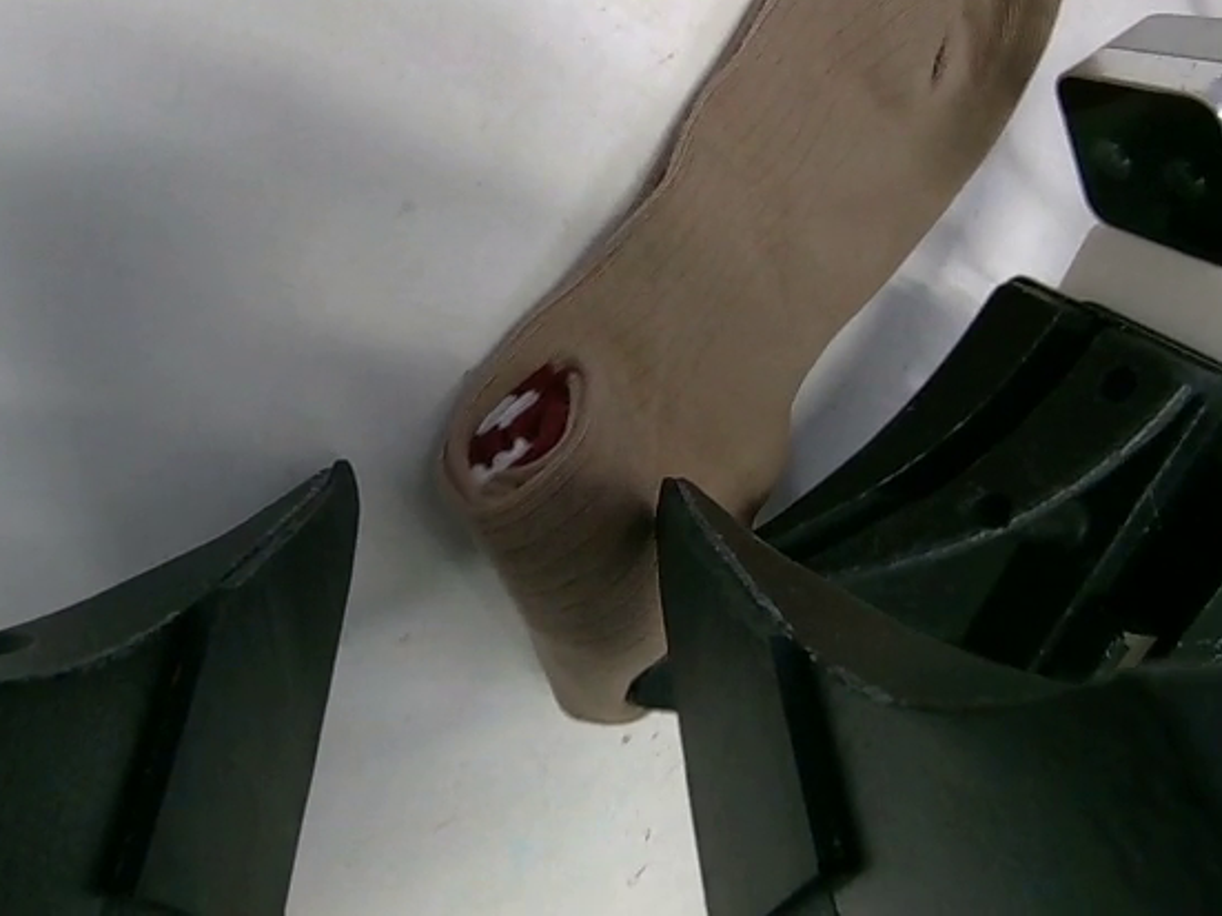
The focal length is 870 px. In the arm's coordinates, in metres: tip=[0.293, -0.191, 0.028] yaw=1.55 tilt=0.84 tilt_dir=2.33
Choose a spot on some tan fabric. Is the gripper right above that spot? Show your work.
Tan fabric: pixel (881, 63)
Going straight down, the gripper lands at: (465, 468)
Error right in the picture ≈ 0.112 m
Error up in the picture ≈ 0.072 m
Picture right, in the arm's axes = (cos(yaw), sin(yaw)) = (cos(1.55), sin(1.55)) = (0.021, 1.000)
Picture up, in the arm's axes = (-sin(yaw), cos(yaw)) = (-1.000, 0.021)
Move = error right × picture right + error up × picture up = 0.112 × (0.021, 1.000) + 0.072 × (-1.000, 0.021) = (-0.070, 0.114) m
Goal = tip + move = (0.293, -0.191) + (-0.070, 0.114) = (0.223, -0.077) m
Distance to move = √((-0.070)² + 0.114²) = 0.134 m
Lined up (within 0.02 m)? 0.134 ≥ 0.02, so no
